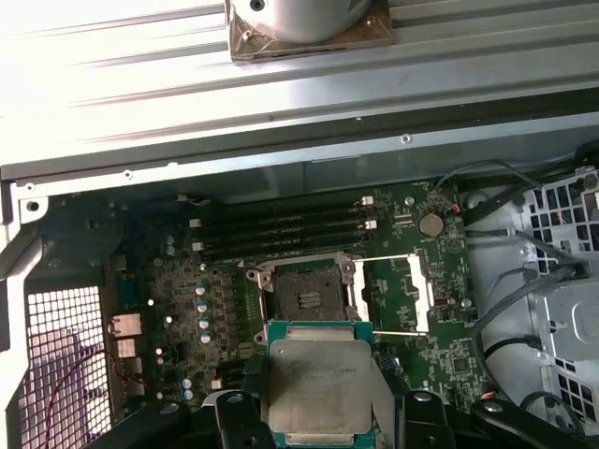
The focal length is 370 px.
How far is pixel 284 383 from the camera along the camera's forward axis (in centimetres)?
15.5

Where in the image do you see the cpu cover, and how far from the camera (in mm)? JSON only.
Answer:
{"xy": [398, 291], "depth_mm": 322}

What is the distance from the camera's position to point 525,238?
0.328 meters

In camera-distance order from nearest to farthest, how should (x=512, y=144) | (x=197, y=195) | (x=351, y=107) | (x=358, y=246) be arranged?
(x=512, y=144) < (x=197, y=195) < (x=358, y=246) < (x=351, y=107)

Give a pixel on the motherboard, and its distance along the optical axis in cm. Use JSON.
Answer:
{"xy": [168, 280], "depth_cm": 32.7}

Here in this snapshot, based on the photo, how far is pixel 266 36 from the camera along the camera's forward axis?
1.163 feet

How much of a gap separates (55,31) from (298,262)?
33.7 centimetres

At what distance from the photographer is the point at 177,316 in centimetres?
32.2

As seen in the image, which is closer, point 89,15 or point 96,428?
point 96,428

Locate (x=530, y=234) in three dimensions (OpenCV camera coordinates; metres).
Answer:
(0.210, 0.005, 0.332)

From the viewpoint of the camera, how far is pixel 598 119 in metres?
0.179

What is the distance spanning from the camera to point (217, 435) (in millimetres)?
100

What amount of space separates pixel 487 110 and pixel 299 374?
0.152m

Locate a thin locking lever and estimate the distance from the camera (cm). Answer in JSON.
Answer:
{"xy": [398, 332], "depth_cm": 31.8}

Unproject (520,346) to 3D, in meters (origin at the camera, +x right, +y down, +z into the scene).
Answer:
(0.199, 0.105, 0.328)

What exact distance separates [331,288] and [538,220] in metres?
0.189

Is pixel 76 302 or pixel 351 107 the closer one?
pixel 76 302

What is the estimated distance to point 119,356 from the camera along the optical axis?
295 mm

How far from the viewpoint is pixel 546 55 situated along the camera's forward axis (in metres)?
0.351

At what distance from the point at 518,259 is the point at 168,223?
0.319 metres
